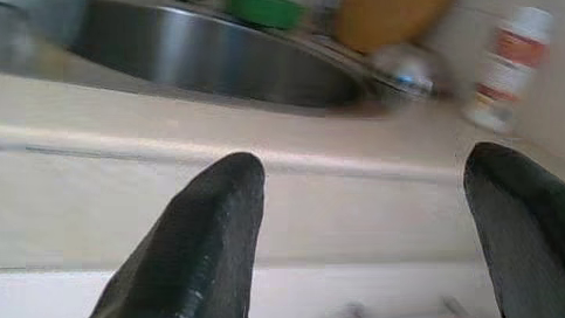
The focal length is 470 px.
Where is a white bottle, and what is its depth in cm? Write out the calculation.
Position in the image: (518, 50)
Edge pixels: (484, 126), (536, 8)
Span in the image = sqrt((536 - 484)^2 + (126 - 8)^2) = 129 px
Physical span ≈ 12.8 cm
Distance from the camera = focal length * physical span / span in the image = 470 * 12.8 / 129 = 46.6 cm
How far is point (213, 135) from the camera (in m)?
0.272
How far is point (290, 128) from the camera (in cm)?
32.3
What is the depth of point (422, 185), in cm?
33.2
